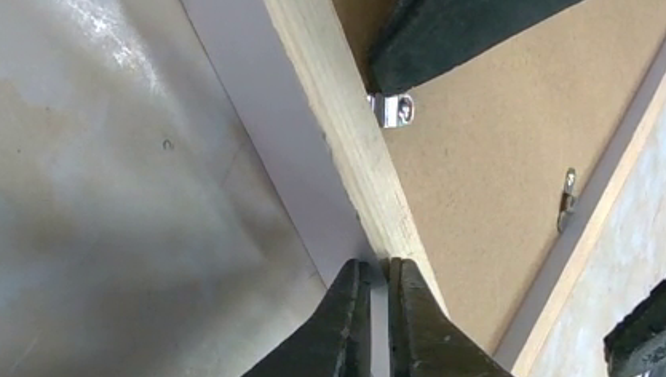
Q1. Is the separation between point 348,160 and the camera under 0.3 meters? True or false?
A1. true

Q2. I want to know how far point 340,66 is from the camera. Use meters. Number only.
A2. 0.127

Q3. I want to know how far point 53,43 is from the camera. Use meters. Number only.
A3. 0.108

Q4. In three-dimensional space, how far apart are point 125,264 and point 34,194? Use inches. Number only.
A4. 0.8

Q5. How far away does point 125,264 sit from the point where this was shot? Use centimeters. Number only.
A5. 12.2

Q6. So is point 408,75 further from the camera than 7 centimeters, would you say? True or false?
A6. true

